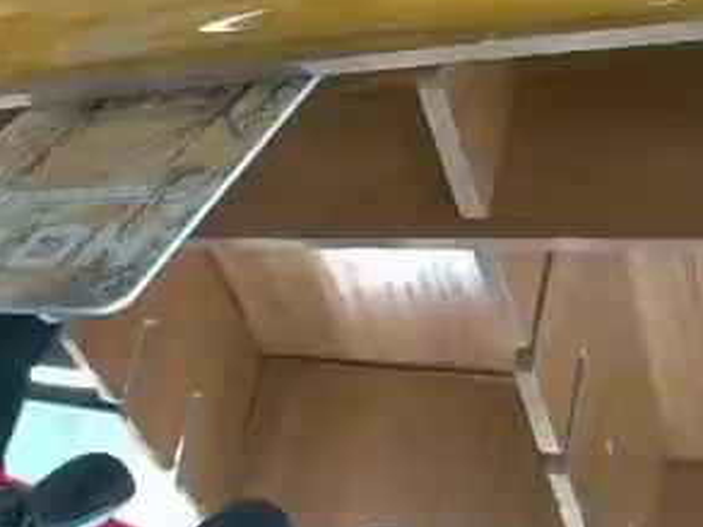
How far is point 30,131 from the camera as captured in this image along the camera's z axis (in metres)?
0.156

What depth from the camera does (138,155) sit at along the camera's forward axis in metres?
0.134

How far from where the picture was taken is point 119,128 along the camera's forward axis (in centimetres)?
14.5

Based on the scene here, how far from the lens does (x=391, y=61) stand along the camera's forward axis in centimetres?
13.3

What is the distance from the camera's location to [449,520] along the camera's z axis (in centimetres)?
23.3

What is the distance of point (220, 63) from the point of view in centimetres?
14.3

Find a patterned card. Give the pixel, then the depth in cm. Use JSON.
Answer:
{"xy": [63, 196], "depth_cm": 13.1}

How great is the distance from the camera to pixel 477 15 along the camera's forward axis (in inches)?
4.94

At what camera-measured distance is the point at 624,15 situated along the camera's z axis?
119 mm
